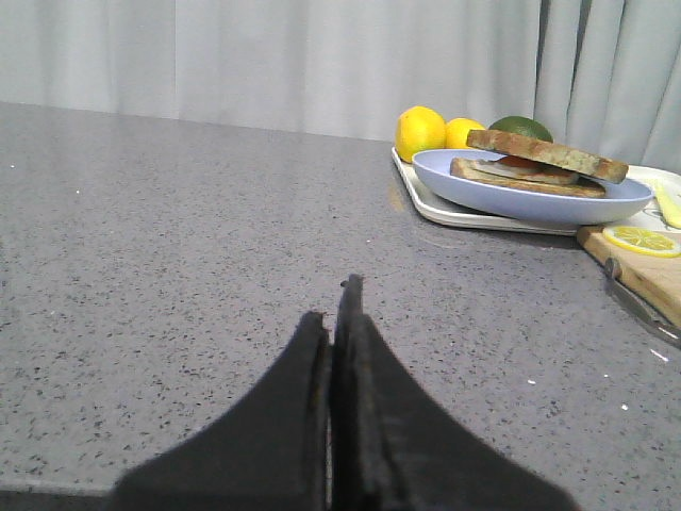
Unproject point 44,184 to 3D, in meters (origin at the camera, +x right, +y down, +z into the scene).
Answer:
(-0.263, -0.042, 0.466)

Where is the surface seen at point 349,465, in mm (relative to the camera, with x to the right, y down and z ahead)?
(1, 36, 81)

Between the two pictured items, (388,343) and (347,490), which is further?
(388,343)

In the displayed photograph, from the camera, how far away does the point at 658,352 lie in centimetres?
30.5

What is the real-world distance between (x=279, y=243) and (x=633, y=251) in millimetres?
272

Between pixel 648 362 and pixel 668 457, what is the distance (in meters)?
0.077

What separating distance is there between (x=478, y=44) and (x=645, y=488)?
64.3 cm

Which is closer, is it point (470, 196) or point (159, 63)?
point (470, 196)

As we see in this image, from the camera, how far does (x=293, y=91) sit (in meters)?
0.759

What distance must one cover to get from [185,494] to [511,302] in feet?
1.042

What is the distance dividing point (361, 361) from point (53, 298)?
26.1cm

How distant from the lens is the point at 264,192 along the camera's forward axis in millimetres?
506

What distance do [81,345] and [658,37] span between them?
2.682ft

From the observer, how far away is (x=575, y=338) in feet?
1.019

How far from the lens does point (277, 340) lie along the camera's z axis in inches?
10.98

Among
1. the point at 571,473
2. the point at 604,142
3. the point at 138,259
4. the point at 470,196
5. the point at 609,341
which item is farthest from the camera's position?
the point at 604,142

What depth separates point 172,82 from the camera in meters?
0.750

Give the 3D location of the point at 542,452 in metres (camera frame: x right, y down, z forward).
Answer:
(0.085, 0.094, 0.223)

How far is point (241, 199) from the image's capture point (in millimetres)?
479

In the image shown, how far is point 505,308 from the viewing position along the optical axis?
1.101 ft

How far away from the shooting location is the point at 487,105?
771 millimetres

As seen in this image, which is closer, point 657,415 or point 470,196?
point 657,415

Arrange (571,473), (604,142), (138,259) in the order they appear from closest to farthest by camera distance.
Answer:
(571,473) → (138,259) → (604,142)
